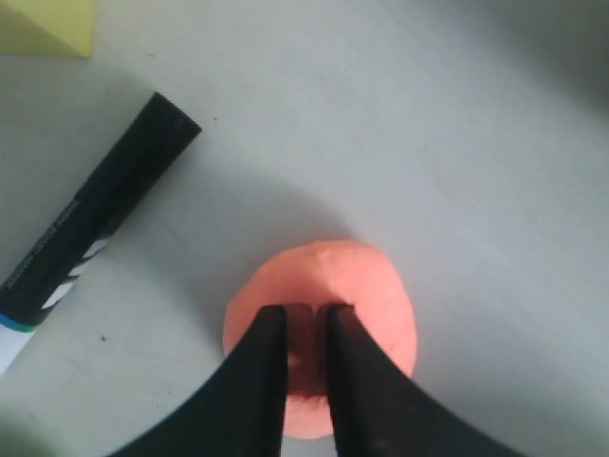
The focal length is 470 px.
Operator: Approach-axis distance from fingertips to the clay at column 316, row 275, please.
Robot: 0.6 cm.
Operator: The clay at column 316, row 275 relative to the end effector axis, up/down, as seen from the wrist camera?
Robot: 1.5 cm up.
